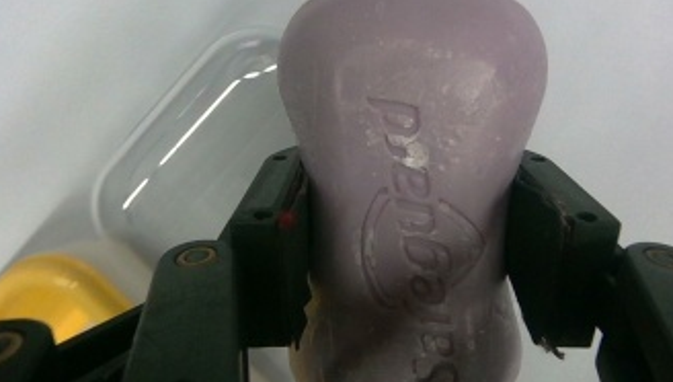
The camera sees point (x=639, y=83) at a depth of 145 millimeters.
The camera is separated from point (x=616, y=1) by 142 millimeters.
The estimated depth of point (x=540, y=319) from the camera is 73 millimeters.
The estimated depth of point (x=487, y=40) from the camera is 67 millimeters.
Point (x=378, y=79) sits 67 millimeters from the camera.
